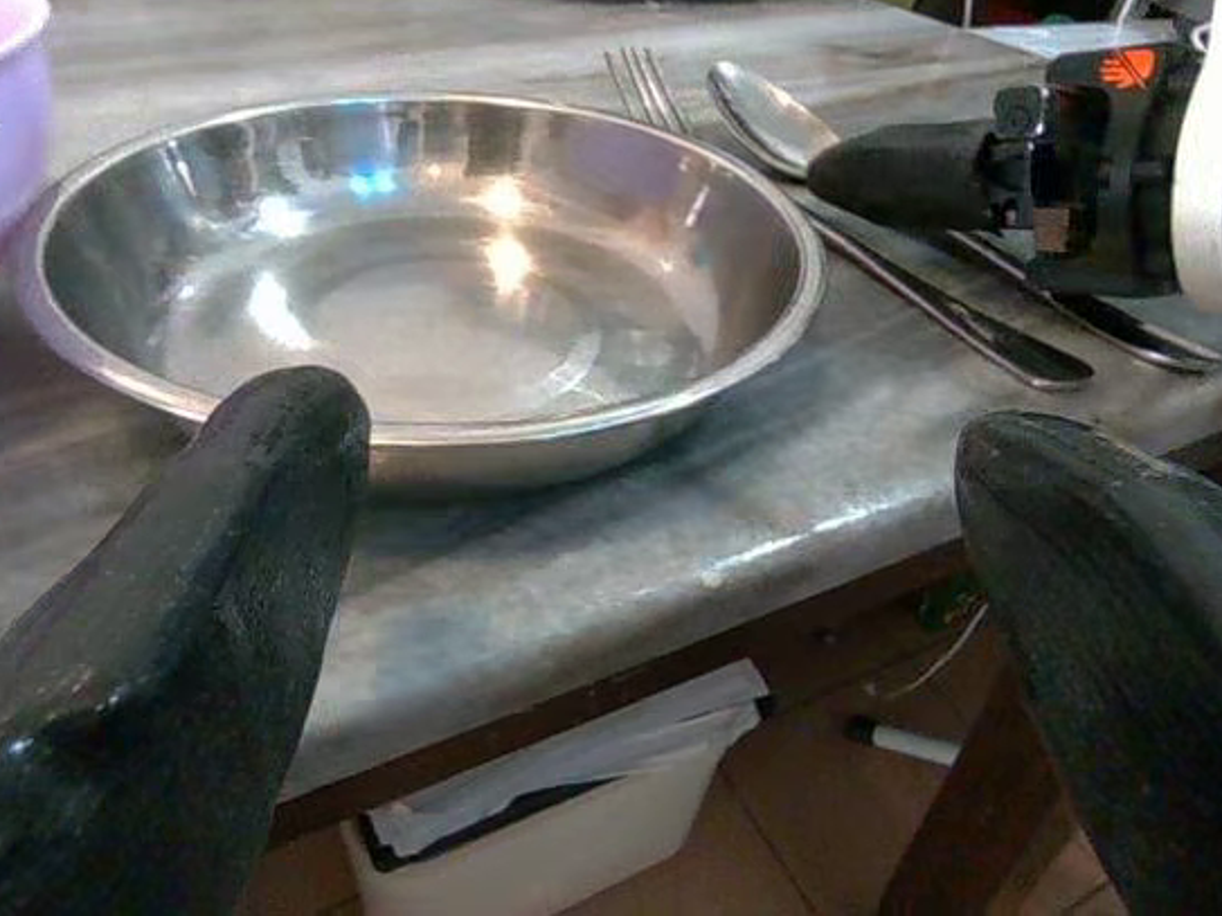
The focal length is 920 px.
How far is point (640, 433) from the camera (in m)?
0.15
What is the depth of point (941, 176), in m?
0.24
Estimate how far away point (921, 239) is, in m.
0.27
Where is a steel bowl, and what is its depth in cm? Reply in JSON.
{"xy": [424, 277], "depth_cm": 22.7}
